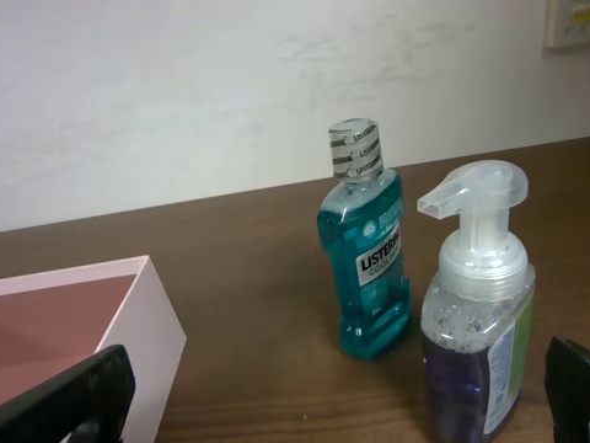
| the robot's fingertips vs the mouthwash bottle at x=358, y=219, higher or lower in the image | Lower |
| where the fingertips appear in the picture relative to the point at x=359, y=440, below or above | Above |
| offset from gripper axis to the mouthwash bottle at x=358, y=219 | Right 2.1 cm and down 3.3 cm |
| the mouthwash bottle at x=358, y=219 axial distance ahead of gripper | 15.7 cm |
